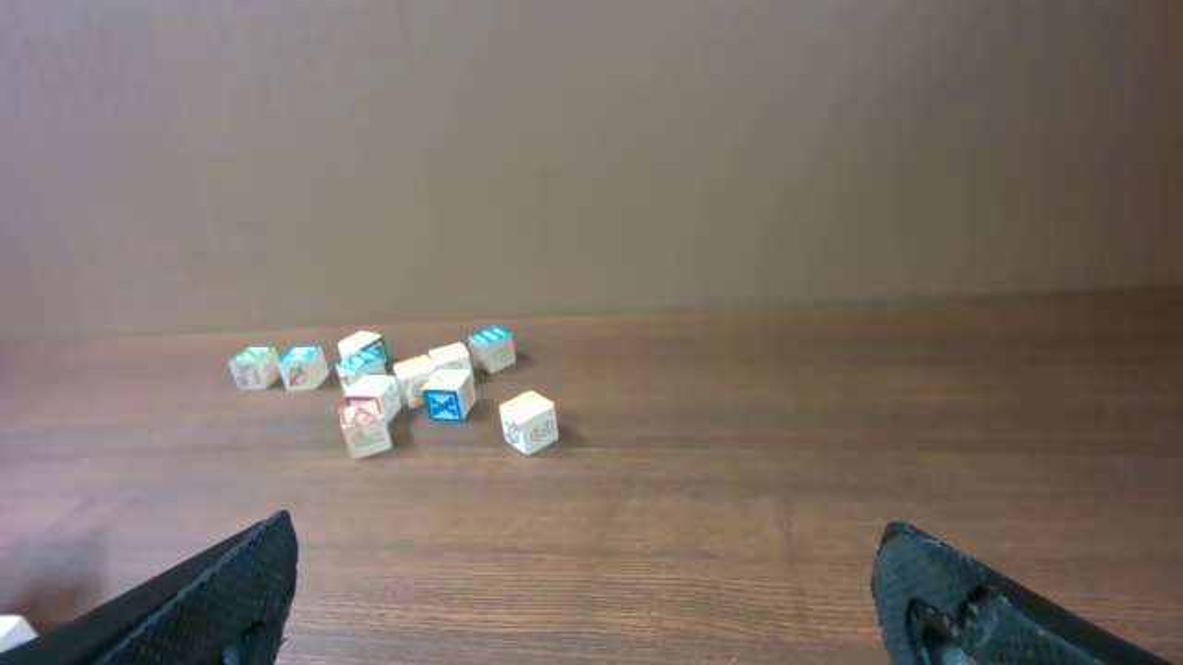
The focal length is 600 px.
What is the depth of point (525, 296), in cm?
64.6
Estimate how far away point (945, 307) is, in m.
0.576
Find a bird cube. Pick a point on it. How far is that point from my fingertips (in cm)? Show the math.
Where the fingertips would meet: at (584, 550), depth ≈ 9.5 cm
Bird cube: at (450, 388), depth ≈ 46.4 cm
Ahead = object depth − fingertip depth = 46.4 − 9.5 = 36.9 cm
Right of the fingertips ≈ -10.5 cm
Down from the fingertips ≈ 1.0 cm
Straight-line distance = √(ahead² + right² + down²) = √(36.9² + (-10.5)² + 1.0²) = 38.4 cm
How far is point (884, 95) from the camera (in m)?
0.528
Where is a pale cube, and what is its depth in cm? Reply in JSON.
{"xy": [416, 368], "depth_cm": 49.9}
